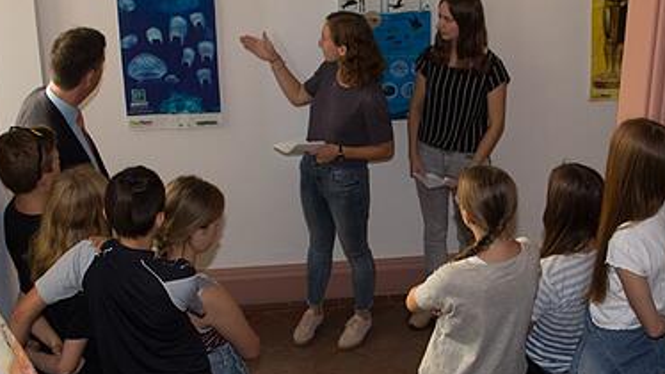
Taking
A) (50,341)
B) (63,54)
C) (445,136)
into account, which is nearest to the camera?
(50,341)

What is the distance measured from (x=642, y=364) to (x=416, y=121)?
9.02ft

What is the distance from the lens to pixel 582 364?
375 centimetres

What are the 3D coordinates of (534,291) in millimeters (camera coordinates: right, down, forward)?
(754, 388, 3855)

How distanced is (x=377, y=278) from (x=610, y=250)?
3.22 metres

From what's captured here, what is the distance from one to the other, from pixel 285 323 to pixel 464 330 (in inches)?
106

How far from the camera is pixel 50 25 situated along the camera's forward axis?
608 cm

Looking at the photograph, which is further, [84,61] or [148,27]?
[148,27]

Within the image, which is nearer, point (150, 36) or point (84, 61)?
point (84, 61)

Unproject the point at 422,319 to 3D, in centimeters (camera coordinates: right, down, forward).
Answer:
(53, 78, 612)

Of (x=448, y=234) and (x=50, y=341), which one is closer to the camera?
(x=50, y=341)

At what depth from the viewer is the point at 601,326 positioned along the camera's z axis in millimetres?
3677

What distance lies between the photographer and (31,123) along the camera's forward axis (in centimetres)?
467

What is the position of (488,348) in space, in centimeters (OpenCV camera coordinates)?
(58, 60, 386)

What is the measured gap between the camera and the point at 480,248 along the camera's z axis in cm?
383

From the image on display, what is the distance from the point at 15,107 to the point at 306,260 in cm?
194

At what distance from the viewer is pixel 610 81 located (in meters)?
6.61

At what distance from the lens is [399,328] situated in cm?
628

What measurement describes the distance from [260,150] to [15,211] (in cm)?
266

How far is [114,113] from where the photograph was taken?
6.28 meters

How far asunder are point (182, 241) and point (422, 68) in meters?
2.76

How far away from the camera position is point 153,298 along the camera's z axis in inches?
134

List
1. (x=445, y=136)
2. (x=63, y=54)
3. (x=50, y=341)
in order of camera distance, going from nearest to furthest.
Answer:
1. (x=50, y=341)
2. (x=63, y=54)
3. (x=445, y=136)
